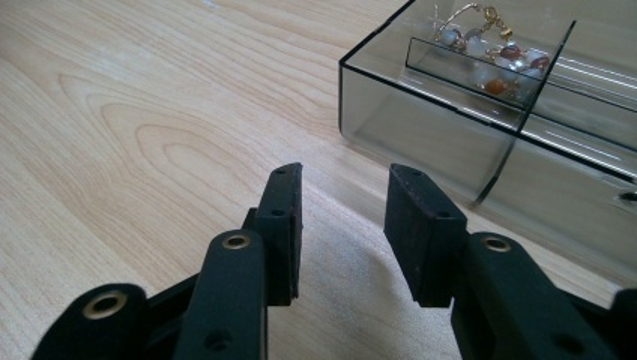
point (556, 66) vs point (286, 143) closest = point (286, 143)
